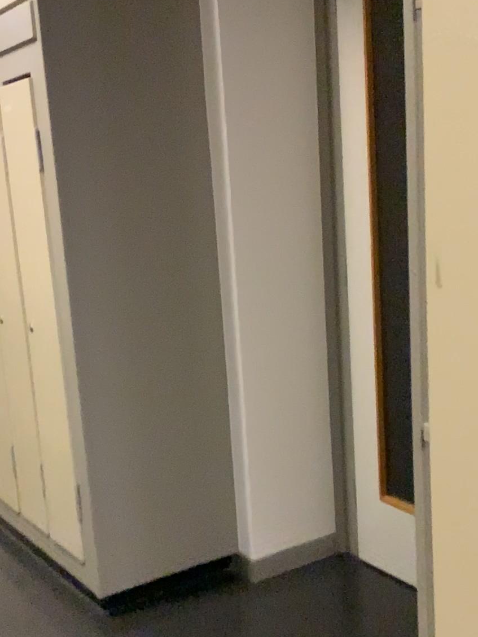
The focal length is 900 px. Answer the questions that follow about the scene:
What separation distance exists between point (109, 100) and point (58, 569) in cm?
173

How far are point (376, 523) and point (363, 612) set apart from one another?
1.12 feet

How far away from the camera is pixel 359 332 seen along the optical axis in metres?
3.14

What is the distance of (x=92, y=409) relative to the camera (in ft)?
9.45

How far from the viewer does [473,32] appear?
132 centimetres

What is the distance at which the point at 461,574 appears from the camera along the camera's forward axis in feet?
4.86

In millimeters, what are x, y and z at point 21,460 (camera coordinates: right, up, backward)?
(-832, -540, -3462)

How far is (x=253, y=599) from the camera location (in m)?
3.06

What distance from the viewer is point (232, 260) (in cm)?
306

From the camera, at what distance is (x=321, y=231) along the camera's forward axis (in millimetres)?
3175

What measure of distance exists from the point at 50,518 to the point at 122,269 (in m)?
1.03

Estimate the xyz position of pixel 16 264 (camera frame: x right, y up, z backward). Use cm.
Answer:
(-78, 19, -320)

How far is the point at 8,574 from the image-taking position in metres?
3.40

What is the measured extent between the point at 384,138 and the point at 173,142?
0.68 m

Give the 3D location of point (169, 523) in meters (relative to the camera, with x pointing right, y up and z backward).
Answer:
(-0.24, -0.71, -3.11)

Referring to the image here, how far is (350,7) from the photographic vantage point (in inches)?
115
